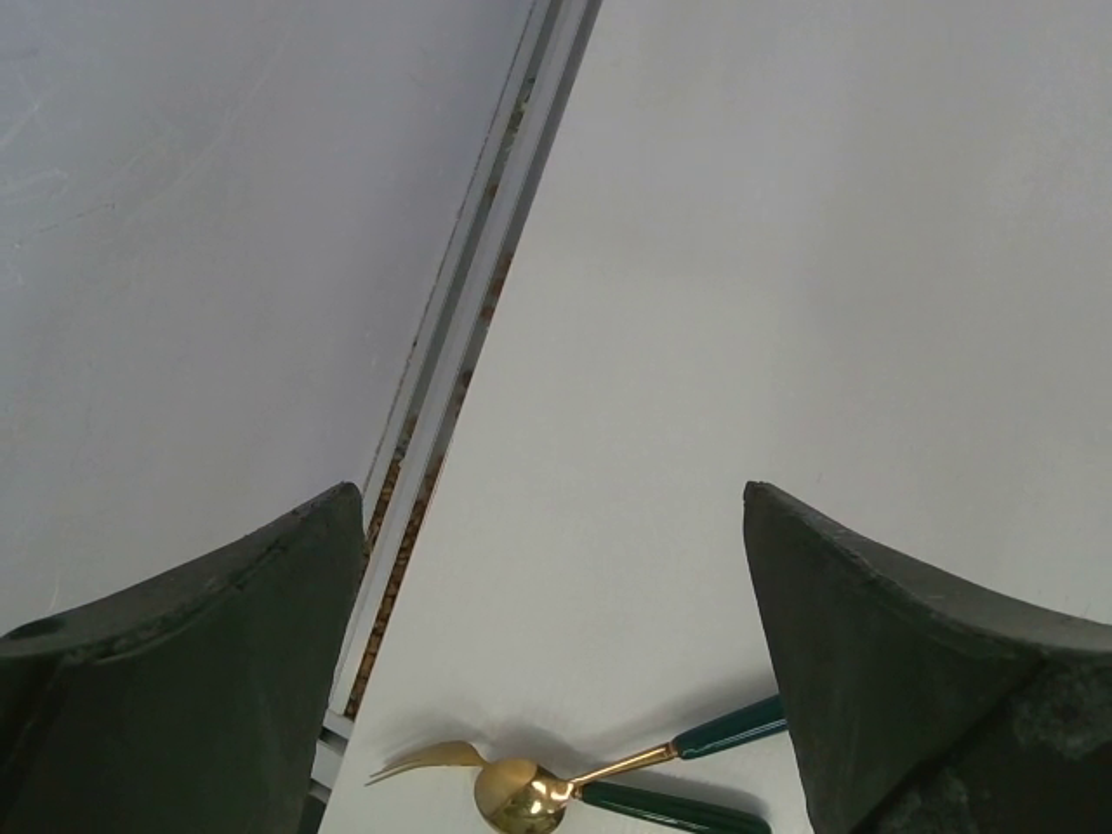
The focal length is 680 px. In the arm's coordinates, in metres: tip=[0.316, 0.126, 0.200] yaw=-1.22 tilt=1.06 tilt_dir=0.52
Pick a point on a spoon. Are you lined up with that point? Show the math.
Spoon: at (518, 794)
Spot straight below the gripper: (668, 513)
Error right in the picture ≈ -0.073 m
Error up in the picture ≈ -0.132 m
Picture right, in the arm's axes = (cos(yaw), sin(yaw)) = (cos(-1.22), sin(-1.22)) = (0.344, -0.939)
Picture up, in the arm's axes = (-sin(yaw), cos(yaw)) = (0.939, 0.344)
Move = error right × picture right + error up × picture up = -0.073 × (0.344, -0.939) + (-0.132) × (0.939, 0.344) = (-0.149, 0.023) m
New position = tip + move = (0.316, 0.126) + (-0.149, 0.023) = (0.167, 0.149) m
Distance to move = √((-0.149)² + 0.023²) = 0.151 m
Lined up (within 0.02 m)? 0.151 ≥ 0.02, so no
